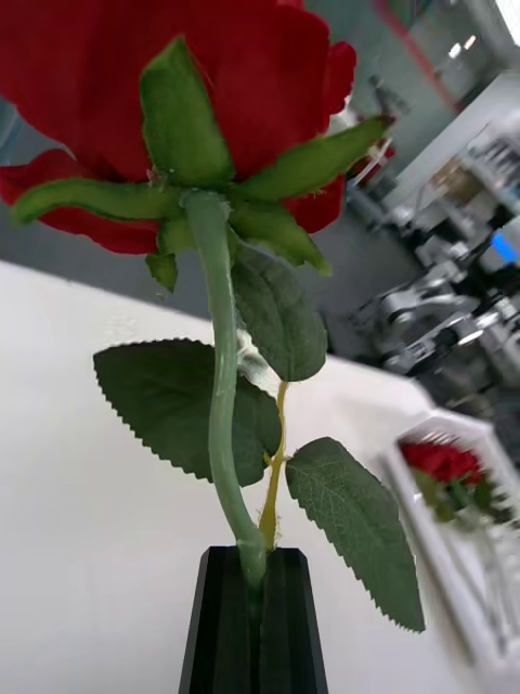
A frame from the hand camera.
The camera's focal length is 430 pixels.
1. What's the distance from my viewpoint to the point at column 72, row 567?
Roughly 32.7 cm from the viewpoint.
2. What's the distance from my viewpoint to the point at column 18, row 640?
Roughly 28.1 cm from the viewpoint.
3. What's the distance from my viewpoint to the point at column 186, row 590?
Roughly 37.5 cm from the viewpoint.
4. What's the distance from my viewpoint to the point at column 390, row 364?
Roughly 231.7 cm from the viewpoint.
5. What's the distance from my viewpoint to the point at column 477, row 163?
Roughly 576.6 cm from the viewpoint.
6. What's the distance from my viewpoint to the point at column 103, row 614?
Roughly 32.2 cm from the viewpoint.
